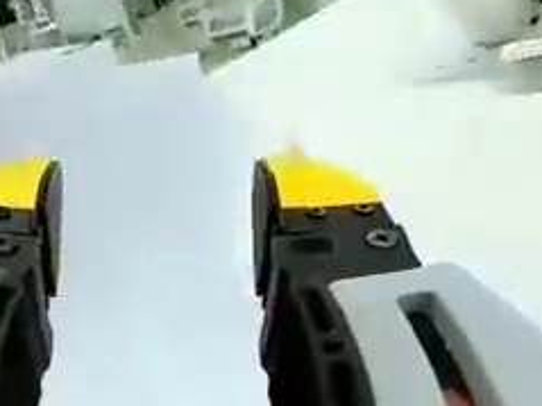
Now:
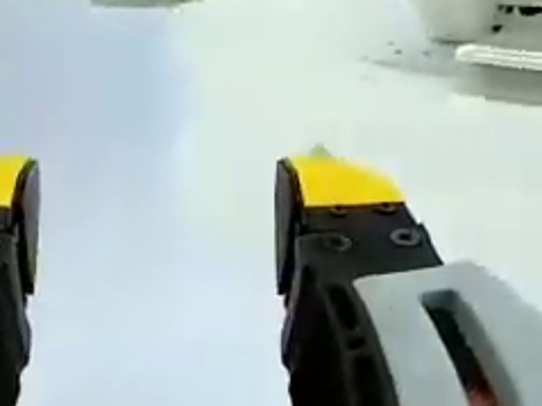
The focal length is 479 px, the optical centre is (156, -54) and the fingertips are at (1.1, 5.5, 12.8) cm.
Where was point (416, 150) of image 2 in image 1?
[476, 160]
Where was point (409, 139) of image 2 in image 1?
[468, 150]
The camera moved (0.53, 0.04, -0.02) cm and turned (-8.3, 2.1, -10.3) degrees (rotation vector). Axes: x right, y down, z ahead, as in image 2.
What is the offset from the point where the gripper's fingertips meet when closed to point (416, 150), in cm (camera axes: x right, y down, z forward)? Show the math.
Same point in image 1: (476, 160)
Lens distortion: too large to triangulate
Estimated depth ~ 28.4 cm
Right of the camera ~ 18.6 cm
Down from the camera ~ 14.7 cm
Offset = (right, down, depth) - fingertips = (18.6, 14.7, 28.4) - (1.1, 5.5, 12.8) = (17.5, 9.2, 15.6) cm
Between the fingers? no
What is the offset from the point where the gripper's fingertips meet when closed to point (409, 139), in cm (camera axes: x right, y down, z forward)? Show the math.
Same point in image 1: (468, 150)
Lens distortion: too large to triangulate
Estimated depth ~ 30.2 cm
Right of the camera ~ 19.0 cm
Down from the camera ~ 14.5 cm
Offset = (right, down, depth) - fingertips = (19.0, 14.5, 30.2) - (1.1, 5.5, 12.8) = (17.9, 9.0, 17.4) cm
Between the fingers? no
